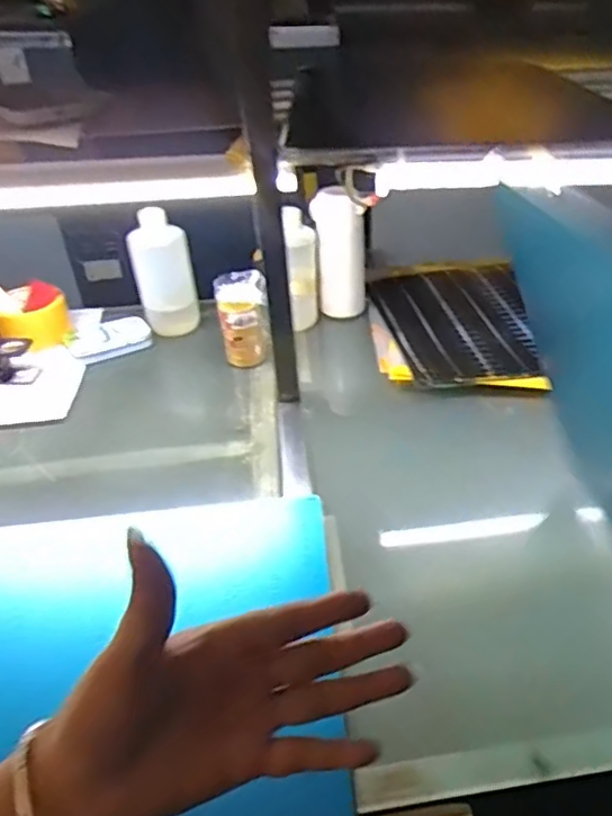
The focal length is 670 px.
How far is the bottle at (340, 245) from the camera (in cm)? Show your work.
Endpoints: (333, 186), (348, 319)
Actual size ≈ 19.1 cm
Size in pixels = √((348 − 333)² + (319 − 186)²) = 134 px
Distance = focal length × actual size ÷ size in pixels = 670 × 19.1 ÷ 134 = 95.5 cm
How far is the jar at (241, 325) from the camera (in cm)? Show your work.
Endpoints: (237, 272), (250, 368)
Actual size ≈ 12.8 cm
Size in pixels = √((250 − 237)² + (368 − 272)²) = 97 px
Distance = focal length × actual size ÷ size in pixels = 670 × 12.8 ÷ 97 = 88.4 cm
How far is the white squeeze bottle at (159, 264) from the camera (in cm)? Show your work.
Endpoints: (149, 206), (175, 338)
Actual size ≈ 18.4 cm
Size in pixels = √((175 − 149)² + (338 − 206)²) = 135 px
Distance = focal length × actual size ÷ size in pixels = 670 × 18.4 ÷ 135 = 91.3 cm
